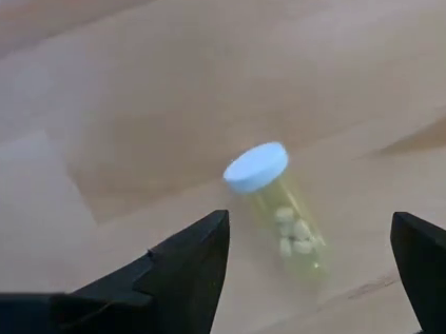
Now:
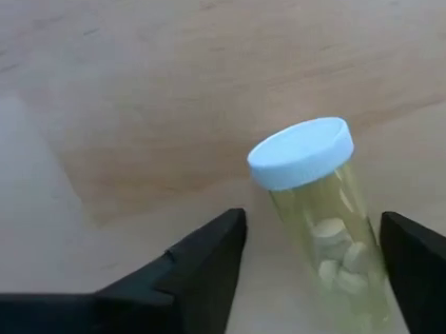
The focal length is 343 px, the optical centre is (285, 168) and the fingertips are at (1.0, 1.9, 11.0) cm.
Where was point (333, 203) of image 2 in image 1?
[283, 198]
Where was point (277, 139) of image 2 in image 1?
[242, 160]
